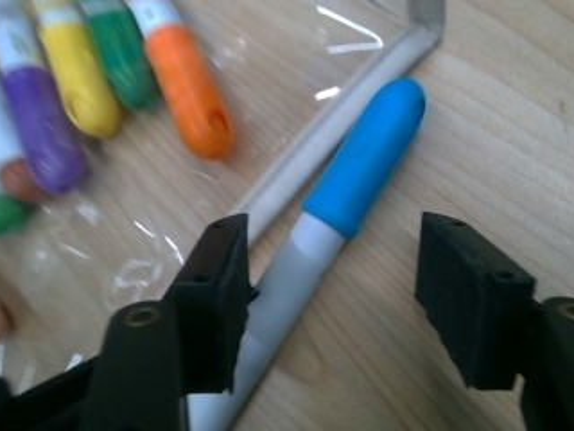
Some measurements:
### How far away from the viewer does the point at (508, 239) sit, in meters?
0.105 meters

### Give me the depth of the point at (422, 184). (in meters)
0.114 meters

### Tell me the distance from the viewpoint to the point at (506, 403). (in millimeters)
97 millimeters

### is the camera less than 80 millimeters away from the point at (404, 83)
No

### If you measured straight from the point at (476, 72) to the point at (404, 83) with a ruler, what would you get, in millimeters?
28 millimeters

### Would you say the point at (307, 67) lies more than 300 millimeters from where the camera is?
No

